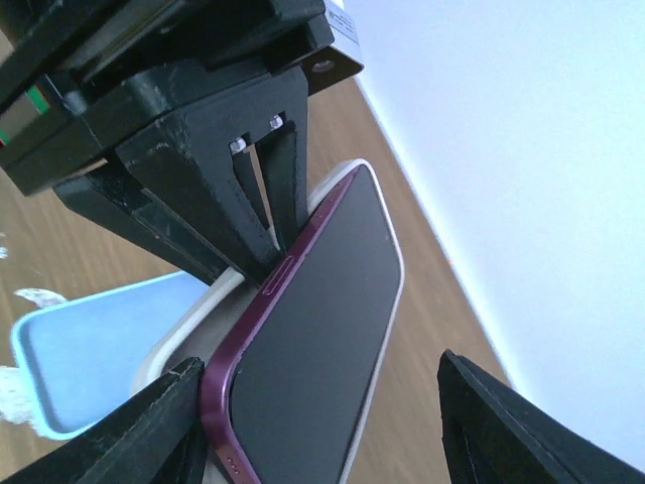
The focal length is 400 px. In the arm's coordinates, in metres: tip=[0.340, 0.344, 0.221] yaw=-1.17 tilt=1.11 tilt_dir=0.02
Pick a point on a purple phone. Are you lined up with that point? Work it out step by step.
Purple phone: pixel (317, 304)
Where the gripper would land if lowered vertically: (298, 387)
Error right in the image ≈ 0.008 m
Error up in the image ≈ 0.026 m
Image right, in the arm's axes = (cos(yaw), sin(yaw)) = (cos(-1.17), sin(-1.17)) = (0.390, -0.921)
Image up, in the arm's axes = (-sin(yaw), cos(yaw)) = (0.921, 0.390)
Move = error right × image right + error up × image up = 0.008 × (0.390, -0.921) + 0.026 × (0.921, 0.390) = (0.027, 0.003) m
Goal = tip + move = (0.340, 0.344) + (0.027, 0.003) = (0.367, 0.347) m
Distance to move = √(0.027² + 0.003²) = 0.027 m
Lined up (within 0.02 m)? 0.027 ≥ 0.02, so no
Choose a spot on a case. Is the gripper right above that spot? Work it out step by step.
Case: pixel (186, 338)
Where the gripper would land if lowered vertically: (298, 387)
Error right in the image ≈ -0.030 m
Error up in the image ≈ 0.008 m
Image right, in the arm's axes = (cos(yaw), sin(yaw)) = (cos(-1.17), sin(-1.17)) = (0.390, -0.921)
Image up, in the arm's axes = (-sin(yaw), cos(yaw)) = (0.921, 0.390)
Move = error right × image right + error up × image up = -0.030 × (0.390, -0.921) + 0.008 × (0.921, 0.390) = (-0.004, 0.031) m
Goal = tip + move = (0.340, 0.344) + (-0.004, 0.031) = (0.336, 0.375) m
Distance to move = √((-0.004)² + 0.031²) = 0.031 m
Lined up (within 0.02 m)? 0.031 ≥ 0.02, so no
